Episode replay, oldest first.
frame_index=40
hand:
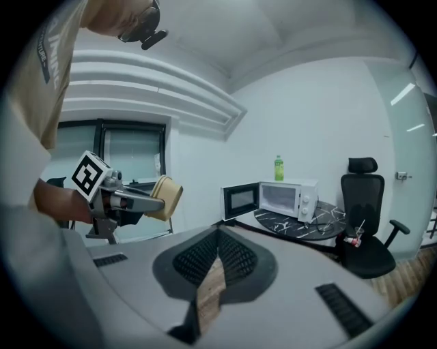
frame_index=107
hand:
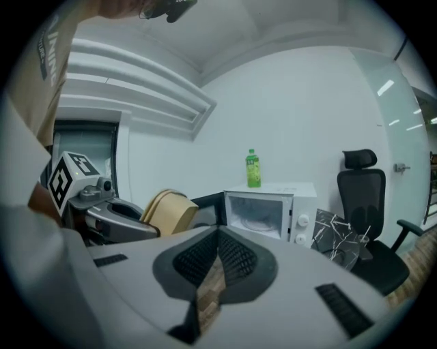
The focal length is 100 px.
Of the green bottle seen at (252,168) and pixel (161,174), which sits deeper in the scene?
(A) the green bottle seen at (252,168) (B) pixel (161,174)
B
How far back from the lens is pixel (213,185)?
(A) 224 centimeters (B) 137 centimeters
B
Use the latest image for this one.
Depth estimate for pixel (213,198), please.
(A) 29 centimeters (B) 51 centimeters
B
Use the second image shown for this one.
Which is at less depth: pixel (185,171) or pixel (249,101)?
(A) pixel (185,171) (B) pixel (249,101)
B
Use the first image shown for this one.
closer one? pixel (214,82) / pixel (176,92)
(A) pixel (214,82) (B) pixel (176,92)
B
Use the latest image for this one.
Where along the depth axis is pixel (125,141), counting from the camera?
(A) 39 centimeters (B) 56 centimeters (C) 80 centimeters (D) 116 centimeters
C
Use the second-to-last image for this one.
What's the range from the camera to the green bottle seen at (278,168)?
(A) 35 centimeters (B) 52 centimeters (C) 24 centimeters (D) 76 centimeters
D
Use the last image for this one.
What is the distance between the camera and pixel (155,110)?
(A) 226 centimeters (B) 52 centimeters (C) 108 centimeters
C
